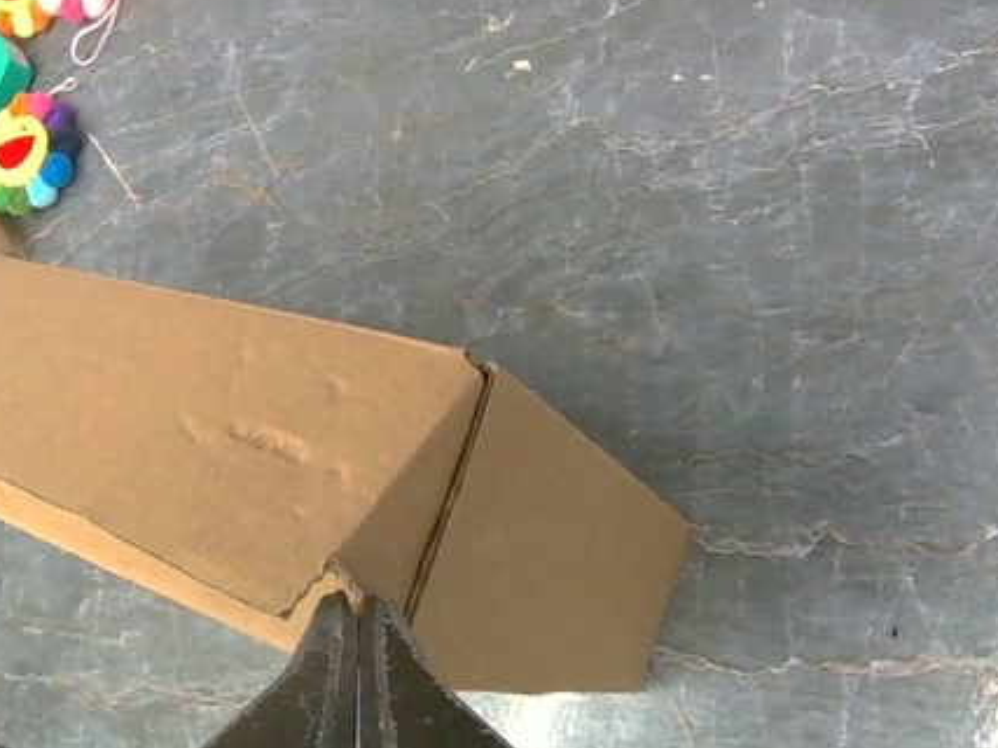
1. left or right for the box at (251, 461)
left
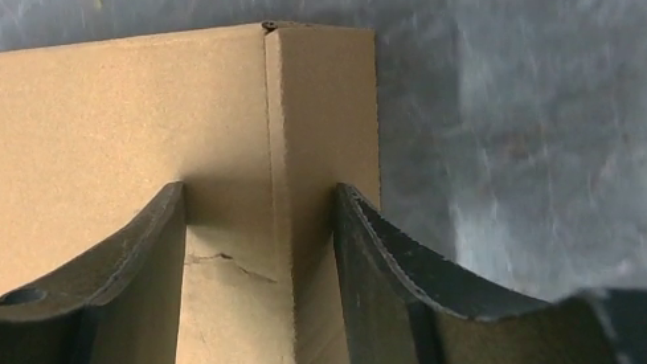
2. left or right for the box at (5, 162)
left
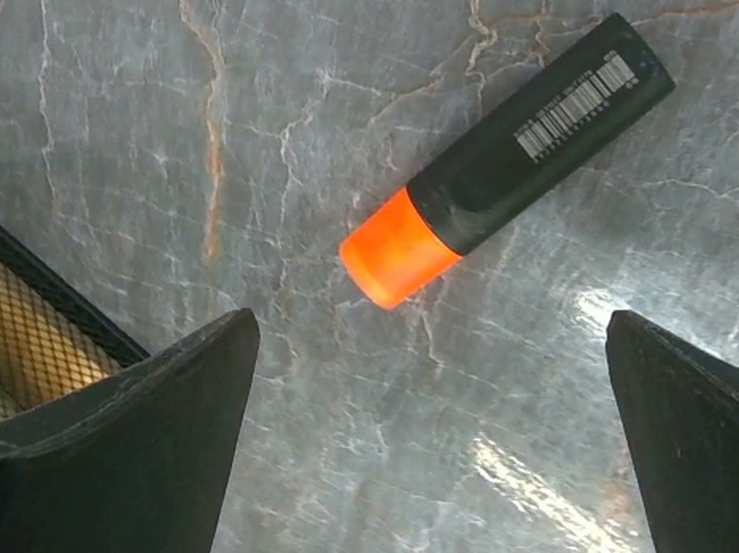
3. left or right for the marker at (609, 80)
right
